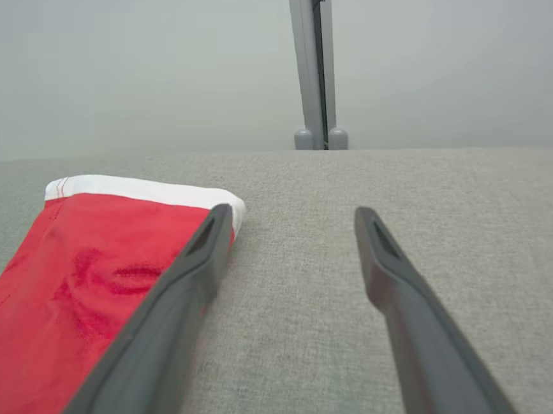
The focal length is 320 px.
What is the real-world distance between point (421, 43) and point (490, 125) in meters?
0.200

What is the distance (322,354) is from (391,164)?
20.4 cm

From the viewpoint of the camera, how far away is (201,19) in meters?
0.531

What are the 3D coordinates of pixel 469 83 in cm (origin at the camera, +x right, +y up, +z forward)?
(32.1, 20.6, 48.8)

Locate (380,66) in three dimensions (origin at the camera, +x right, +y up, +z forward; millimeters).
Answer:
(175, 238, 508)

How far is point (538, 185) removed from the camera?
0.801 feet

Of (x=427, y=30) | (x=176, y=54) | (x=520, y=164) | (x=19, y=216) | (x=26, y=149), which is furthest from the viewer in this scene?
(x=26, y=149)

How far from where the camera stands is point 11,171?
17.82 inches

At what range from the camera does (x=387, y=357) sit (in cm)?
16.2

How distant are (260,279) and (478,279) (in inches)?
5.48

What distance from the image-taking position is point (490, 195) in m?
0.243

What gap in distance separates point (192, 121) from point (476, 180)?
0.570m

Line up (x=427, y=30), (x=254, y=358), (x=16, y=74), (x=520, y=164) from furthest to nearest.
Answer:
(x=16, y=74)
(x=427, y=30)
(x=520, y=164)
(x=254, y=358)

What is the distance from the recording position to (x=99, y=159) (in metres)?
0.433

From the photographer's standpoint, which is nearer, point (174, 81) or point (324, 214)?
point (324, 214)

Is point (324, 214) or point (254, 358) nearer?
point (254, 358)

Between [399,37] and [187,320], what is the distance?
541mm

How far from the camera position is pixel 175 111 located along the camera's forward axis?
26.48 inches

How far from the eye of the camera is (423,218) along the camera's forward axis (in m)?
0.233

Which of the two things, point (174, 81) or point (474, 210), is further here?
point (174, 81)

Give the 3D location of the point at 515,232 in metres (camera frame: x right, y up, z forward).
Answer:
(0.170, -0.019, 0.209)

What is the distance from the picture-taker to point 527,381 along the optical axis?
142mm

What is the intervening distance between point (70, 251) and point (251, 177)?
0.176 meters
